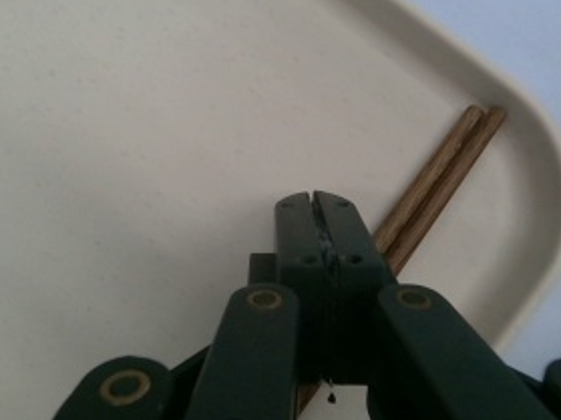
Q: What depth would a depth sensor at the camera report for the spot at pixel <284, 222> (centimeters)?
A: 9.2
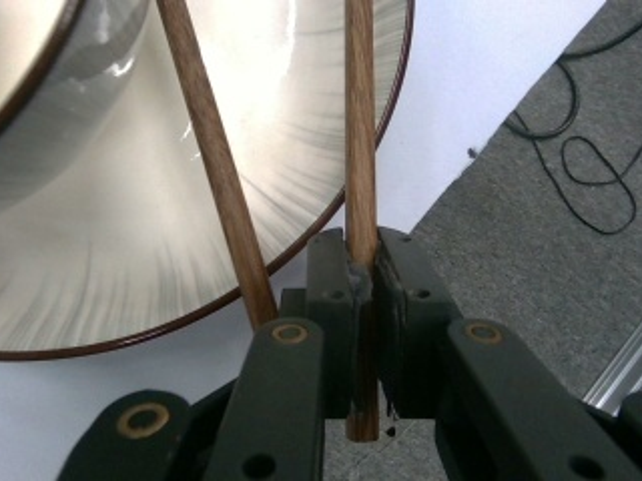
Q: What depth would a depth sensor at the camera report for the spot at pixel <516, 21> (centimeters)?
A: 15.1
